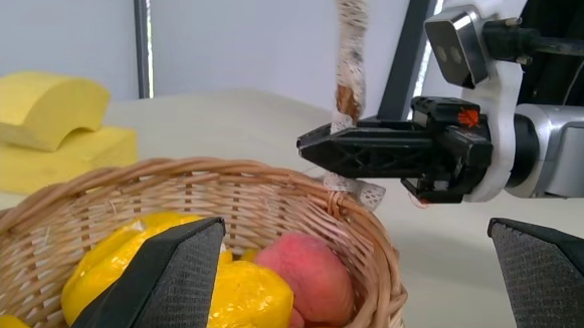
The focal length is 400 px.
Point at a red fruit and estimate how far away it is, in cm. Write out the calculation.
Location: (318, 278)
Endpoints: (295, 294), (338, 258)
Size in the image = √((338 - 295)² + (294 - 258)²) = 56 px
Physical size ≈ 3.2 cm
Depth = focal length · physical size / size in the image = 400 · 3.2 / 56 = 22.9 cm
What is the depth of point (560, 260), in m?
0.073
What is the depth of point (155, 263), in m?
0.071
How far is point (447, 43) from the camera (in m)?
0.211
